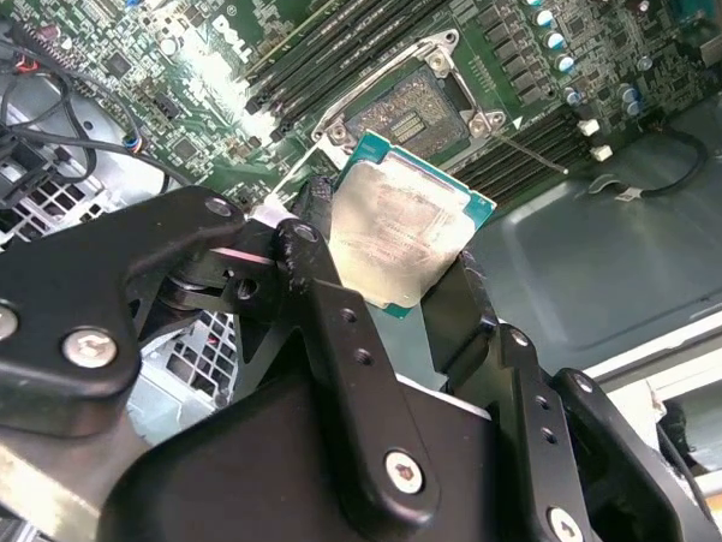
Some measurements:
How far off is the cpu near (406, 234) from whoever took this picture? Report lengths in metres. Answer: 0.143
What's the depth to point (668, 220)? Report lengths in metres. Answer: 0.244
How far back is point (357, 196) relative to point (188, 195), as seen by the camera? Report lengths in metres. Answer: 0.036
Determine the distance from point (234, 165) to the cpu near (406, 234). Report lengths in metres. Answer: 0.198
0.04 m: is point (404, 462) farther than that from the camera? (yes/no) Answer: yes
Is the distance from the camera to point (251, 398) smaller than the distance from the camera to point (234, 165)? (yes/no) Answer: yes
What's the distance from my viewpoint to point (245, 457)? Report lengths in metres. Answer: 0.061
